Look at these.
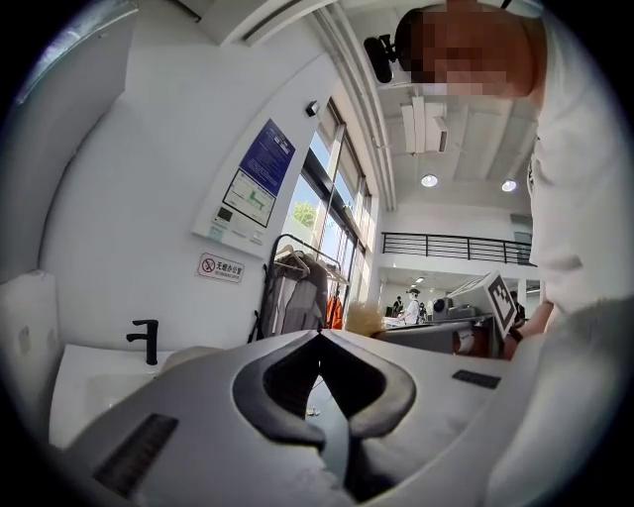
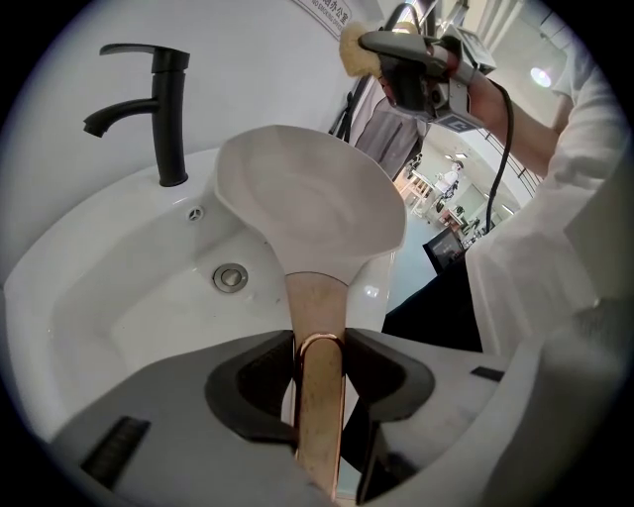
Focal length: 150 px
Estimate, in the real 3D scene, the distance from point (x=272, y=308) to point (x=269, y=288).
about 0.04 m
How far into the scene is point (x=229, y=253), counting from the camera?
about 0.27 m
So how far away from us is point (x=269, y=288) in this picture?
about 0.25 m
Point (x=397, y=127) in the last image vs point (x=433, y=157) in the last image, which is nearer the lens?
point (x=397, y=127) in the last image
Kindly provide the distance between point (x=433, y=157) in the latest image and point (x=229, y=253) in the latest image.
about 5.04 m
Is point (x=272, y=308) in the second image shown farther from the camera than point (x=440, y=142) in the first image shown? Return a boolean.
false
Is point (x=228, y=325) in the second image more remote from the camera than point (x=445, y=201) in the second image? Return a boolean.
false
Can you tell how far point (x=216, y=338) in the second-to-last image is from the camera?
about 0.64 m
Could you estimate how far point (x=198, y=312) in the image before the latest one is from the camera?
about 0.57 m
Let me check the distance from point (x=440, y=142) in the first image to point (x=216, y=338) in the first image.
about 4.90 m
